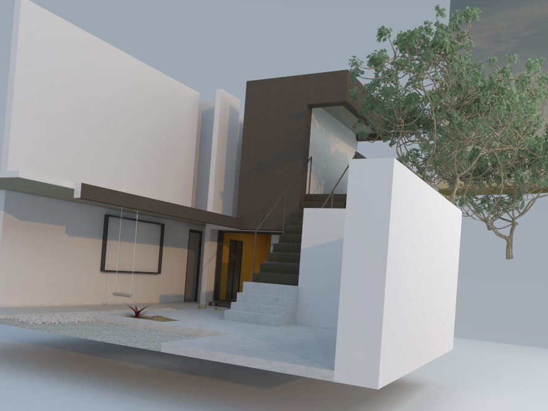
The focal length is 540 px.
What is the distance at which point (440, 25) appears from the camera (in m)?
9.49

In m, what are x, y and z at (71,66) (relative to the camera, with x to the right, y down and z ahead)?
(-4.17, -2.83, 11.51)

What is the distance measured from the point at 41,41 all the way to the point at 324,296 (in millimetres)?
7347

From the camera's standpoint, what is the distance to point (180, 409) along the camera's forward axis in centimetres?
634

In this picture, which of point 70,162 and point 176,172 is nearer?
point 70,162

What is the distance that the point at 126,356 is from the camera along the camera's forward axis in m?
9.59

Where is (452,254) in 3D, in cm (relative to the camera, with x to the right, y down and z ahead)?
(285, 78, 857)

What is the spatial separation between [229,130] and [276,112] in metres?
2.08

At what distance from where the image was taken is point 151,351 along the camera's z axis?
10.4 m

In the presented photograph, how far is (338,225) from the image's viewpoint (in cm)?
1007

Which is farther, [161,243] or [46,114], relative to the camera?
[161,243]

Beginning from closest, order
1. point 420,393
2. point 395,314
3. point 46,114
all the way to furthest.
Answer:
point 395,314
point 420,393
point 46,114

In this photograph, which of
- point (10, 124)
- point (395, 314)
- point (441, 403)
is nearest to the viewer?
point (395, 314)

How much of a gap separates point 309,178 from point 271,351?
289 inches

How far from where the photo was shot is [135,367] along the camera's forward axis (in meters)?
8.70

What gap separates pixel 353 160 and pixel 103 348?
22.9ft

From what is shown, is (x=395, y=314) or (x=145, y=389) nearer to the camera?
(x=395, y=314)

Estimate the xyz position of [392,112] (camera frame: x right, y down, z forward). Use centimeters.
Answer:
(241, -187, 1121)

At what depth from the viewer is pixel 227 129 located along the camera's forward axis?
15.1 metres

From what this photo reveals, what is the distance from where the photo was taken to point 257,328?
897 centimetres

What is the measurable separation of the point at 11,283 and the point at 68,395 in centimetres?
433

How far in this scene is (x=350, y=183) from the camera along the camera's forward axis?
5.75 m

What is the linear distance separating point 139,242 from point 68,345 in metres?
3.46
